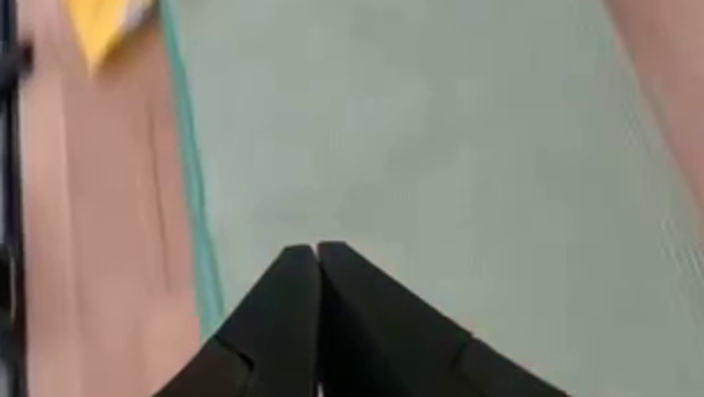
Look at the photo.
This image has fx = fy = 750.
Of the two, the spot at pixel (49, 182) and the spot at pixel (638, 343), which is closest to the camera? The spot at pixel (638, 343)
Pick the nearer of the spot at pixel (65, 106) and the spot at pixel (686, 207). The spot at pixel (686, 207)
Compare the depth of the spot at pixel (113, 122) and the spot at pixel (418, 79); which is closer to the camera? The spot at pixel (418, 79)
